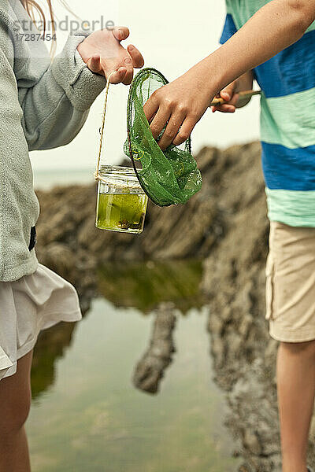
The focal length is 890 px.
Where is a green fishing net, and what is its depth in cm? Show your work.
Pixel: (146, 150)
Endpoints: (133, 79), (176, 202)
Size in the image = sqrt((176 - 133)^2 + (202 - 79)^2) = 130 px
Actual size: about 18.7 cm
Depth = focal length * actual size / size in the image = 890 * 18.7 / 130 = 128.0 cm
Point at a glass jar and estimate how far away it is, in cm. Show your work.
Pixel: (120, 200)
Endpoints: (114, 166), (125, 232)
Size in the image = sqrt((125 - 114)^2 + (232 - 166)^2) = 67 px
Actual size: about 10.2 cm
Depth = focal length * actual size / size in the image = 890 * 10.2 / 67 = 135.5 cm
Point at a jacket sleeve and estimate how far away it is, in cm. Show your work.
Pixel: (59, 99)
Endpoints: (35, 149), (86, 35)
Size in the image = sqrt((86 - 35)^2 + (149 - 35)^2) = 125 px
Actual size: about 20.6 cm
Depth = focal length * actual size / size in the image = 890 * 20.6 / 125 = 146.7 cm
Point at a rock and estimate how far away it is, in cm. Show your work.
Pixel: (157, 351)
Endpoints: (145, 391), (171, 304)
Size in the image = sqrt((171 - 145)^2 + (391 - 304)^2) = 91 px
Actual size: about 28.7 cm
Depth = focal length * actual size / size in the image = 890 * 28.7 / 91 = 280.7 cm
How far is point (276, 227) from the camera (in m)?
1.662
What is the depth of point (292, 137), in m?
1.583
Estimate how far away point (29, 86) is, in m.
1.466
